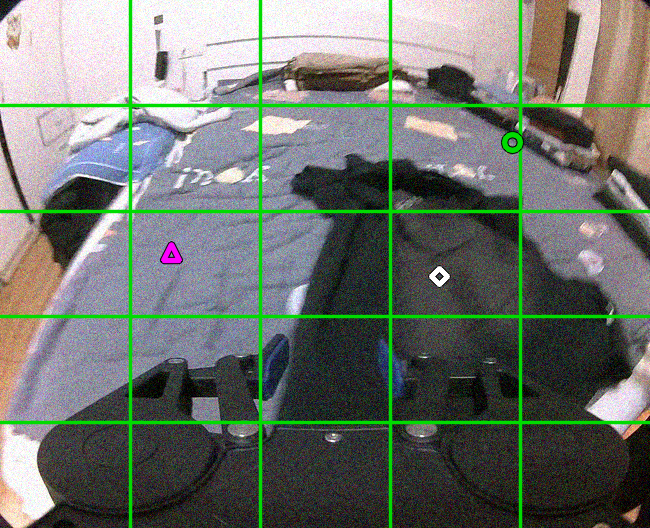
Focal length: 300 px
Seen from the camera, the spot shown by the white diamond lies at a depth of 371 mm.
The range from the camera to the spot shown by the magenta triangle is 403 mm.
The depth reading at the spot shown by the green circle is 956 mm.
